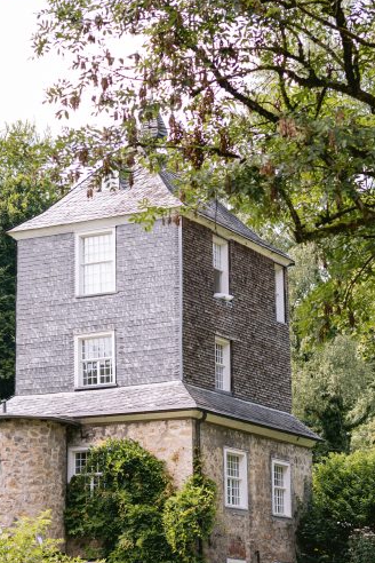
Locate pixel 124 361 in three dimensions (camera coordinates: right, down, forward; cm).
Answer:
(-155, 193, 2938)

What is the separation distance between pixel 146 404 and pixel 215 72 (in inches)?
666

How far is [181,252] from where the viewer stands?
29057 millimetres

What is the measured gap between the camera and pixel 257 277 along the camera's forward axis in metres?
33.3

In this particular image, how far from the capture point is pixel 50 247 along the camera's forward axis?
31108 millimetres

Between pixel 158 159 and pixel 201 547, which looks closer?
pixel 158 159

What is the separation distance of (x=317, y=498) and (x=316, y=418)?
546 inches

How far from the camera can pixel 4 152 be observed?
525 inches

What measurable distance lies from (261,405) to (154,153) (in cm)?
2038

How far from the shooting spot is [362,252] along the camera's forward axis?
1465cm

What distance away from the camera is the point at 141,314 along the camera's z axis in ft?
96.4

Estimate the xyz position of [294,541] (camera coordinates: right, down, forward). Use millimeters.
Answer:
(2779, 6793, 32123)

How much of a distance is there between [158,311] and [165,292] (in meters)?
0.50

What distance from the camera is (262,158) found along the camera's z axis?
11963 mm

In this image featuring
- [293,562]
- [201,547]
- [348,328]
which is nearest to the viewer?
[348,328]

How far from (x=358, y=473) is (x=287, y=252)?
1731 cm

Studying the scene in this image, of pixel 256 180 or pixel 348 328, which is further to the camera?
pixel 348 328

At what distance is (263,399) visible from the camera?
32784 millimetres

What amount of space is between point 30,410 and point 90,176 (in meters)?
18.3

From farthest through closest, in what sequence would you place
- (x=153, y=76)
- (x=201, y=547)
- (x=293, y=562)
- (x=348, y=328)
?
(x=293, y=562) → (x=201, y=547) → (x=348, y=328) → (x=153, y=76)

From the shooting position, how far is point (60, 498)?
27.6 metres

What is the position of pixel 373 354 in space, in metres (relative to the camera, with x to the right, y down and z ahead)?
(2.65, 1.03, 17.46)

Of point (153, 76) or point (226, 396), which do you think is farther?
point (226, 396)
